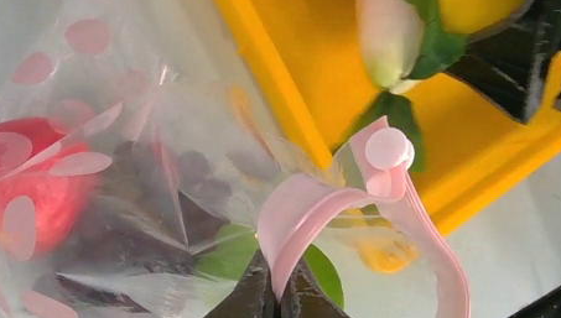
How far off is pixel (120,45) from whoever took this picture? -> 376mm.
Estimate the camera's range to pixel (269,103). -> 405mm.
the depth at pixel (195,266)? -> 349mm.
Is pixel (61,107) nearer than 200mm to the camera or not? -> No.
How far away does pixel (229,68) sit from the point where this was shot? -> 402mm.
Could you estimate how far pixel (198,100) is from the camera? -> 391mm.
